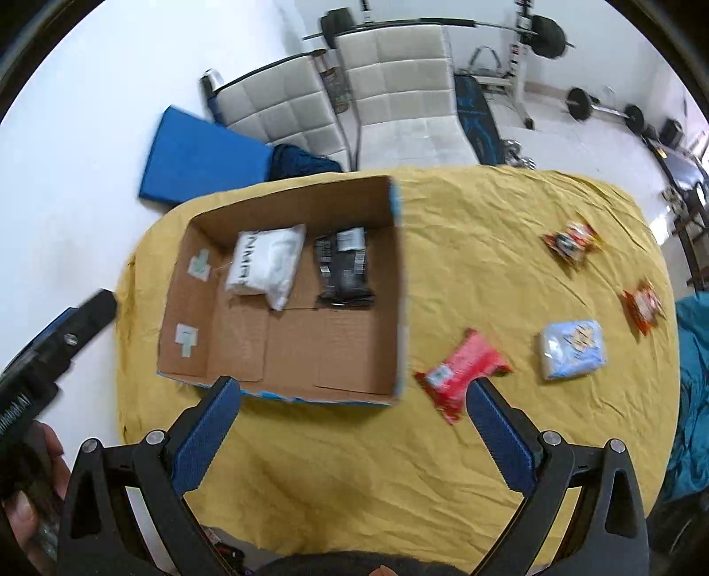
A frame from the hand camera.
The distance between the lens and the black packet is fifteen inches.
